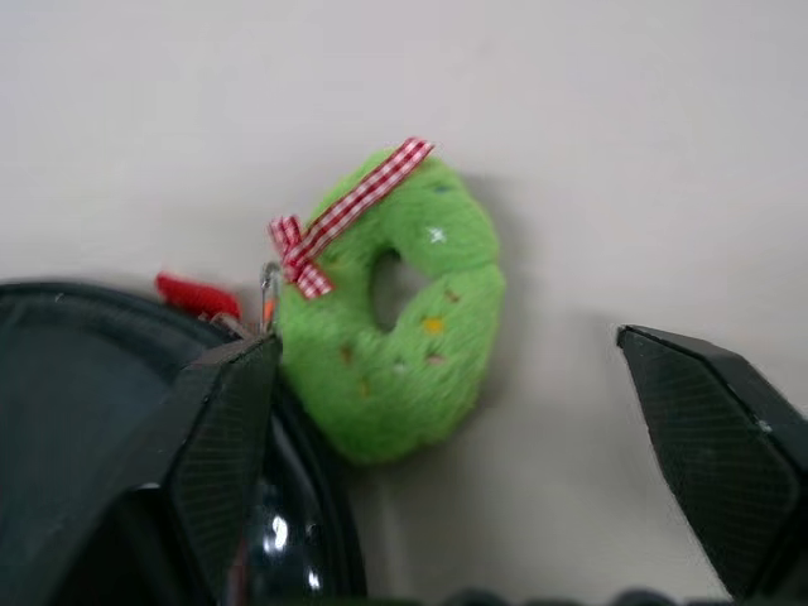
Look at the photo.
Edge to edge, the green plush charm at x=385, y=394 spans 2 inches.
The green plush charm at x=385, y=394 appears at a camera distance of 4 inches.
